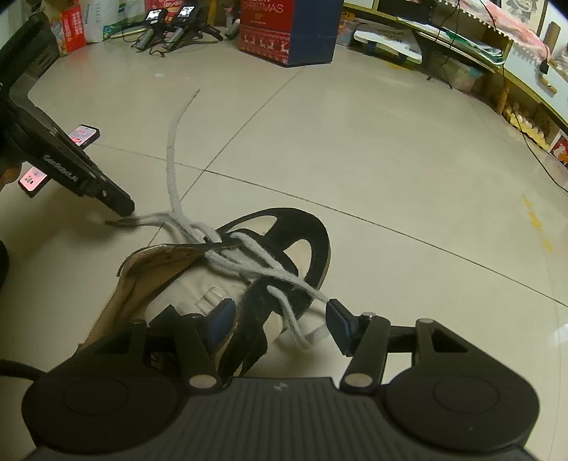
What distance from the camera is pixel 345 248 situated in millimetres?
264

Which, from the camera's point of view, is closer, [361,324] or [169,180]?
[361,324]

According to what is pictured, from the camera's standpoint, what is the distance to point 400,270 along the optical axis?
254 millimetres

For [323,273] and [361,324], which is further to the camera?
[323,273]

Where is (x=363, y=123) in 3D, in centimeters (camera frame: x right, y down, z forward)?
(15.0, -20.9, 42.0)

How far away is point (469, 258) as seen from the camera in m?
0.274

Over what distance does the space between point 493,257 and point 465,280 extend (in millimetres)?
86

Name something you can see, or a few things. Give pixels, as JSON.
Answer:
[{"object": "white lace", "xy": [171, 161]}]

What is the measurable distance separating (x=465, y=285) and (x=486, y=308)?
4.1 cm

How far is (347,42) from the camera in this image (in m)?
0.791

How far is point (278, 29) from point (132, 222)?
0.563m

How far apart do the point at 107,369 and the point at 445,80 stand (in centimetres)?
121.3

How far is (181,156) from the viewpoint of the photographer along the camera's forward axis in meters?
0.322

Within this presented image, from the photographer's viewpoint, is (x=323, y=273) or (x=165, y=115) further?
(x=165, y=115)

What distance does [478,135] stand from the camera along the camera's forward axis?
51.4 cm

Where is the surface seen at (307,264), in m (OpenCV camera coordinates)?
(0.020, 0.018, 0.192)

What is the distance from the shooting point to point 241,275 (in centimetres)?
15.6

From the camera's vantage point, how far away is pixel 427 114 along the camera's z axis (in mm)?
510
